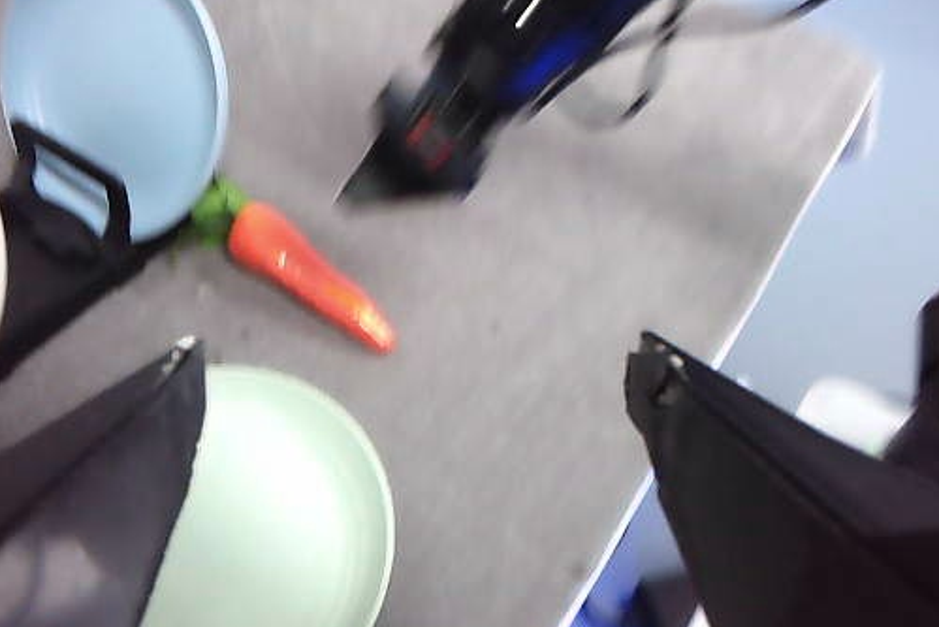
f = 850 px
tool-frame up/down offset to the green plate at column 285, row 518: 0.264 m down.
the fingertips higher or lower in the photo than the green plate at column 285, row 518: Higher.
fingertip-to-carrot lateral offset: 0.078 m to the left.
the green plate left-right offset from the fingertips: 0.075 m to the left.
